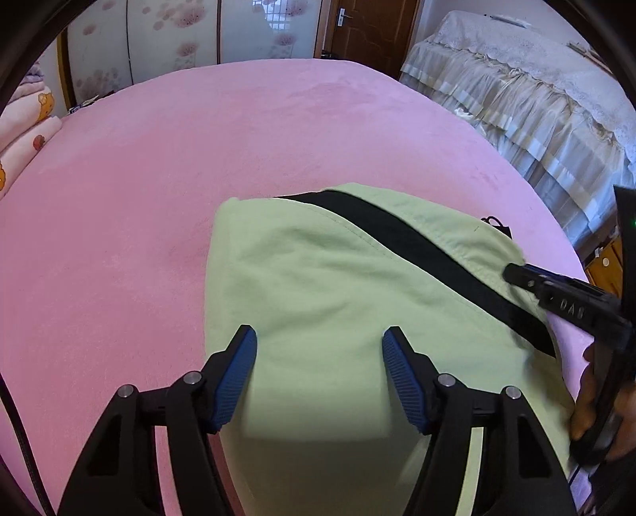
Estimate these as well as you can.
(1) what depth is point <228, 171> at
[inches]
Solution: 9.7in
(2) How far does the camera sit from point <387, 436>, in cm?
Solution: 8.6cm
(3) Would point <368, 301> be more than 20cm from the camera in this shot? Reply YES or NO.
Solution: NO
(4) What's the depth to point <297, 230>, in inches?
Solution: 5.1in
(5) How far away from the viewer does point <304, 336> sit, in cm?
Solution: 10.6cm
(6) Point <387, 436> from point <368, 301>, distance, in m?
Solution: 0.067m
